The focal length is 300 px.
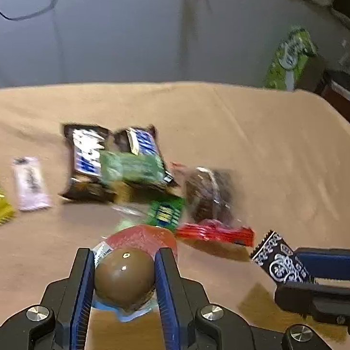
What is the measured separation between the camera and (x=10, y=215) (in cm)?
17.3

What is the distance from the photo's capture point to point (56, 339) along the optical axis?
0.07 metres

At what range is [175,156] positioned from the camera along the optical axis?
267 millimetres

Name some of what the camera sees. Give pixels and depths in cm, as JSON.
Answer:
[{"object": "brown chocolate egg", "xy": [126, 283], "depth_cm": 10.6}]

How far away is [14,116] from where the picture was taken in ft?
0.80

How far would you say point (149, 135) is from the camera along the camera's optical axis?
253mm

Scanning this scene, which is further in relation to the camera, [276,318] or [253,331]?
[276,318]

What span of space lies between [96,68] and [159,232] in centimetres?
69.3

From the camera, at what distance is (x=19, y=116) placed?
0.25 m

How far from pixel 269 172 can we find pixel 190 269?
0.15m

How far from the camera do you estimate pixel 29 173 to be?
0.20 metres

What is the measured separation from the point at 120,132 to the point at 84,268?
0.17 meters

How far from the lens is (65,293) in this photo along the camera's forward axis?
3.31 inches

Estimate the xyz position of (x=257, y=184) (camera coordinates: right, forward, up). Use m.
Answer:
(0.079, 0.272, -0.009)

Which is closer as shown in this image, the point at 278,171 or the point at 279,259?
the point at 279,259

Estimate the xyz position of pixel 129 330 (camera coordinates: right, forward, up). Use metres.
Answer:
(-0.023, 0.147, -0.086)

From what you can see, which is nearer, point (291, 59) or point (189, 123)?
point (189, 123)

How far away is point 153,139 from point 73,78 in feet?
1.88
